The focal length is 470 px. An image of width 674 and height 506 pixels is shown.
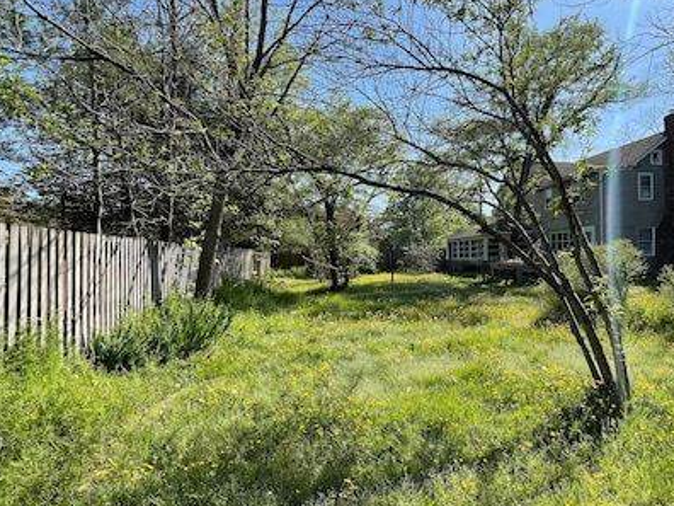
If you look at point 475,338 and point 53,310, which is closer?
point 53,310

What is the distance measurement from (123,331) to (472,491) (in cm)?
471

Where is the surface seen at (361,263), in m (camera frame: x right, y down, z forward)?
(1.12, 0.43, 18.98)

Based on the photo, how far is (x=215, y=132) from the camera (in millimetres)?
4693

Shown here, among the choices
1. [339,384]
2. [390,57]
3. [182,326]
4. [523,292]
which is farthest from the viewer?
[523,292]

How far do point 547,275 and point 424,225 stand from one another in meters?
21.9

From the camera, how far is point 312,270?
23917 mm

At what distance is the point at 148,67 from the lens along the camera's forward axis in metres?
4.94

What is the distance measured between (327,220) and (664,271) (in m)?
10.8

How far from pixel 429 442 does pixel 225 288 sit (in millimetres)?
9395

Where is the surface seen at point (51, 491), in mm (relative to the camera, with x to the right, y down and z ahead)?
(-1602, 1374, 2938)

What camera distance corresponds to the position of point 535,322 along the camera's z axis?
836 cm

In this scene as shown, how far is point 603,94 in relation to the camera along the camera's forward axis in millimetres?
9539

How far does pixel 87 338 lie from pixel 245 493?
3.66m

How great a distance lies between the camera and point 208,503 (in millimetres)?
2779

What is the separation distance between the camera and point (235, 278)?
1471 centimetres

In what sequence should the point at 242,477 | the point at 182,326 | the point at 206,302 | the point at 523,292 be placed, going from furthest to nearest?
1. the point at 523,292
2. the point at 206,302
3. the point at 182,326
4. the point at 242,477

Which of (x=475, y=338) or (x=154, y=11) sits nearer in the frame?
(x=154, y=11)

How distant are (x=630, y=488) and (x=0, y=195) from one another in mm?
14413

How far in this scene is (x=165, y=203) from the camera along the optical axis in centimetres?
1066

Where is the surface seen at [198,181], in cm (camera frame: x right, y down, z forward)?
(-125, -66, 462)

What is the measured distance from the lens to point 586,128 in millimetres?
3741
